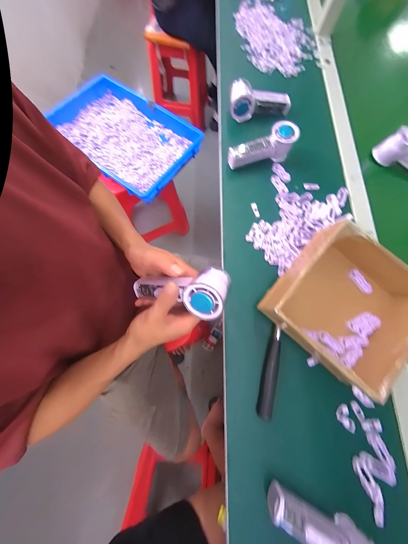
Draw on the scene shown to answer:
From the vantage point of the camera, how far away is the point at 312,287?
1.405ft

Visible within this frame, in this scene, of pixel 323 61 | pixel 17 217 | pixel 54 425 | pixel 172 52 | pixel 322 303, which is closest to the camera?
pixel 17 217

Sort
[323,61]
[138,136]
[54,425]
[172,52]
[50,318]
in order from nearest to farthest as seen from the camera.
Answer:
[50,318]
[54,425]
[323,61]
[138,136]
[172,52]

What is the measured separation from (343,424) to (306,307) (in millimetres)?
220

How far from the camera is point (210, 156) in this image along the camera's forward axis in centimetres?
123.7

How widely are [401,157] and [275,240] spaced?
0.37 metres

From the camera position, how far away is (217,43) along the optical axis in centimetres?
52.4

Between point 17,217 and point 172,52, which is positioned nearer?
point 17,217

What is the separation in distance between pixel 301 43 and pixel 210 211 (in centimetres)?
80.4

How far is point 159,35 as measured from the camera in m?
0.87

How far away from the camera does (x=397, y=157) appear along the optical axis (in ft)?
1.41

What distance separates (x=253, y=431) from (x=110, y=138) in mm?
1014

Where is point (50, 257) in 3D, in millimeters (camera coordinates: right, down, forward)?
(-181, -17, 215)

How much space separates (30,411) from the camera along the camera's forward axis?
0.833 feet

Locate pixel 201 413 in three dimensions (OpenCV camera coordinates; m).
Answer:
(-0.010, 0.685, 0.887)

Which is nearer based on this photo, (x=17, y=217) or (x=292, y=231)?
(x=17, y=217)

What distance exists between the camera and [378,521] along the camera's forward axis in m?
0.28

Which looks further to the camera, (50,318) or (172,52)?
(172,52)

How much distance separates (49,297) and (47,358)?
3.49 inches

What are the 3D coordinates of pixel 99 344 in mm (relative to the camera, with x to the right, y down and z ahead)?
(-196, 136, 342)

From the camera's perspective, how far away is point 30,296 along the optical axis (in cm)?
20.2

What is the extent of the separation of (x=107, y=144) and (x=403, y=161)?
3.050 ft

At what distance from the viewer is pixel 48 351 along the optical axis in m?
0.24
